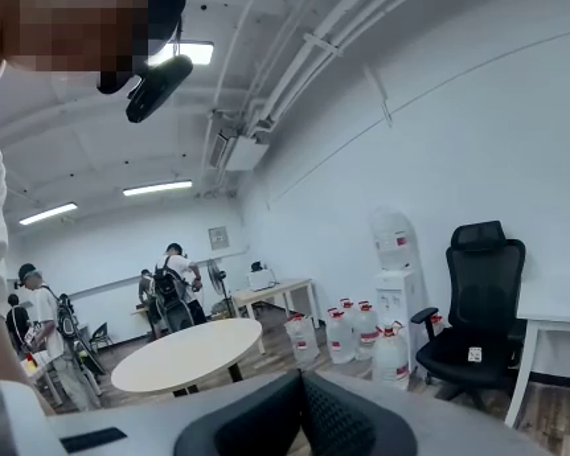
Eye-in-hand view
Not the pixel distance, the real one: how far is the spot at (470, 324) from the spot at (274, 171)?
About 3.79 meters.
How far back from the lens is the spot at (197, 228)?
About 5.60 meters.
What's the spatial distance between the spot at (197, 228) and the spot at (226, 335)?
About 4.95 meters.
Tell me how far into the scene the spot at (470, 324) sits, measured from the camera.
About 0.94 meters.
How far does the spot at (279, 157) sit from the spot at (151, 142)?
About 2.47 meters.
